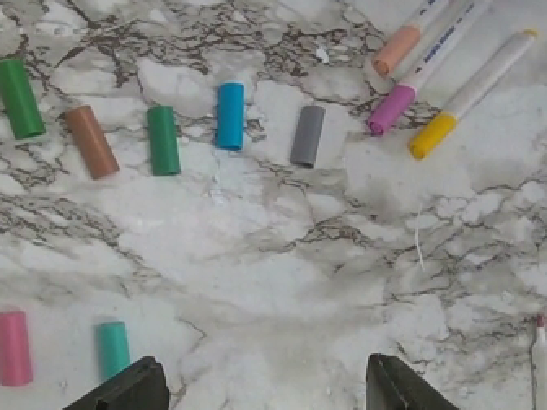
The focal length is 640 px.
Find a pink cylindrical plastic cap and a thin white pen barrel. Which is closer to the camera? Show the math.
Pink cylindrical plastic cap: pixel (8, 322), depth ~ 26.2 cm
Thin white pen barrel: pixel (482, 82), depth ~ 38.1 cm
Compare the depths: 26.2 < 38.1
Closer: pink cylindrical plastic cap
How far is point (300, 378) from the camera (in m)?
0.338
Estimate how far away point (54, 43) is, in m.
0.271
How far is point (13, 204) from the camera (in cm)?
26.7
